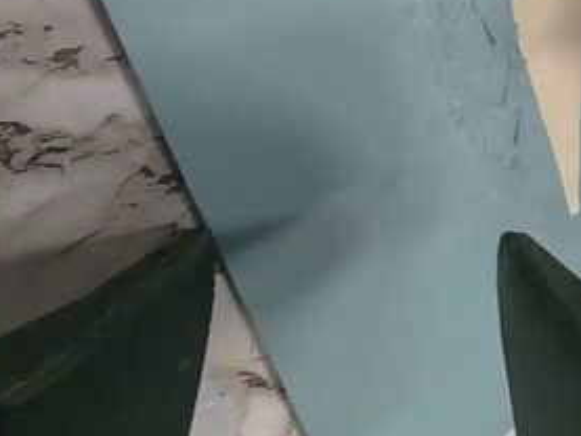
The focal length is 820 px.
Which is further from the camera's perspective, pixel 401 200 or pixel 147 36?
pixel 401 200

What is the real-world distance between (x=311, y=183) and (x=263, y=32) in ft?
0.11

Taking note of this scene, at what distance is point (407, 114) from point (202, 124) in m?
0.05

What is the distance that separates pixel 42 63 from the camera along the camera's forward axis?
13.1cm

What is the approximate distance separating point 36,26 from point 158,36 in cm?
2.0

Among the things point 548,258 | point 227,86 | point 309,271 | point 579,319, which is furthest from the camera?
point 309,271

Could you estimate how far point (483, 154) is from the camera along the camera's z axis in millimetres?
189

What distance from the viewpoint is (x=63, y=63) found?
0.434 ft

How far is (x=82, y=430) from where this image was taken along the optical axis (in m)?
0.09

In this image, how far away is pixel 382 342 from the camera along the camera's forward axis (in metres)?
0.19

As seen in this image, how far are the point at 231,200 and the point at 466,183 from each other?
6.2 centimetres

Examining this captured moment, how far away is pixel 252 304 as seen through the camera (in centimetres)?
16.8

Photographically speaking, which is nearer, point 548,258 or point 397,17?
point 548,258

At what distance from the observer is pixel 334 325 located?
0.18 m

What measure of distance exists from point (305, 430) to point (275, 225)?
5.2 centimetres

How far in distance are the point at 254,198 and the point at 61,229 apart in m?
0.04

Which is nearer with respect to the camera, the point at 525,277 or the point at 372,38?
the point at 525,277

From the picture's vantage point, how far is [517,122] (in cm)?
19.2

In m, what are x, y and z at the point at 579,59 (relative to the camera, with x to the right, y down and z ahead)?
(0.073, -0.040, 0.197)

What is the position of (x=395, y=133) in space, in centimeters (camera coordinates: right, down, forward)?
(2.2, -1.8, 17.2)

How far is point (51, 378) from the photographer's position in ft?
0.28

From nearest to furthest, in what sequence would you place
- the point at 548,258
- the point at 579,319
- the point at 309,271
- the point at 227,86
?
the point at 579,319 → the point at 548,258 → the point at 227,86 → the point at 309,271

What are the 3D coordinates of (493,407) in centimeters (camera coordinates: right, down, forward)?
(5.6, 5.2, 22.6)
